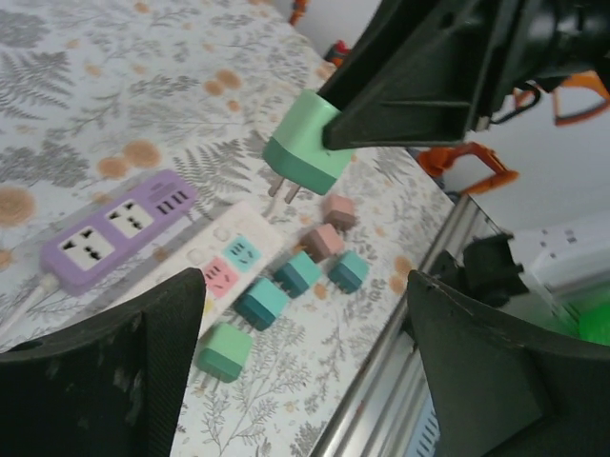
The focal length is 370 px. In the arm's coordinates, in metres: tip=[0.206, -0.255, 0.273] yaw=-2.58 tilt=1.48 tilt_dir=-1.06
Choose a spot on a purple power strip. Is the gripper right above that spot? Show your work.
Purple power strip: pixel (91, 248)
Where the gripper would land: (166, 389)
Offset right in the picture ≈ -0.096 m
Offset up in the picture ≈ 0.105 m
Picture right, in the arm's axes = (cos(yaw), sin(yaw)) = (cos(-2.58), sin(-2.58)) = (-0.846, -0.533)
Picture up, in the arm's axes = (-sin(yaw), cos(yaw)) = (0.533, -0.846)
Move = offset right × picture right + offset up × picture up = -0.096 × (-0.846, -0.533) + 0.105 × (0.533, -0.846) = (0.137, -0.038) m
Target = tip + move = (0.206, -0.255) + (0.137, -0.038) = (0.343, -0.293) m
Distance to move = √(0.137² + (-0.038)²) = 0.142 m
Lined up (within 0.02 m)? 0.142 ≥ 0.02, so no
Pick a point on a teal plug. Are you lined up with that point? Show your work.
Teal plug: pixel (295, 152)
Where the gripper would land: (166, 389)
Offset right in the picture ≈ -0.002 m
Offset up in the picture ≈ 0.076 m
Picture right, in the arm's axes = (cos(yaw), sin(yaw)) = (cos(-2.58), sin(-2.58)) = (-0.846, -0.533)
Picture up, in the arm's axes = (-sin(yaw), cos(yaw)) = (0.533, -0.846)
Move = offset right × picture right + offset up × picture up = -0.002 × (-0.846, -0.533) + 0.076 × (0.533, -0.846) = (0.042, -0.063) m
Target = tip + move = (0.206, -0.255) + (0.042, -0.063) = (0.248, -0.318) m
Distance to move = √(0.042² + (-0.063)²) = 0.076 m
Lined up (within 0.02 m)? 0.076 ≥ 0.02, so no
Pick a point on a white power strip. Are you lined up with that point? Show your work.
White power strip: pixel (240, 243)
Where the gripper would land: (166, 389)
Offset right in the picture ≈ 0.044 m
Offset up in the picture ≈ 0.154 m
Picture right, in the arm's axes = (cos(yaw), sin(yaw)) = (cos(-2.58), sin(-2.58)) = (-0.846, -0.533)
Picture up, in the arm's axes = (-sin(yaw), cos(yaw)) = (0.533, -0.846)
Move = offset right × picture right + offset up × picture up = 0.044 × (-0.846, -0.533) + 0.154 × (0.533, -0.846) = (0.045, -0.154) m
Target = tip + move = (0.206, -0.255) + (0.045, -0.154) = (0.251, -0.409) m
Distance to move = √(0.045² + (-0.154)²) = 0.160 m
Lined up (within 0.02 m)? 0.160 ≥ 0.02, so no
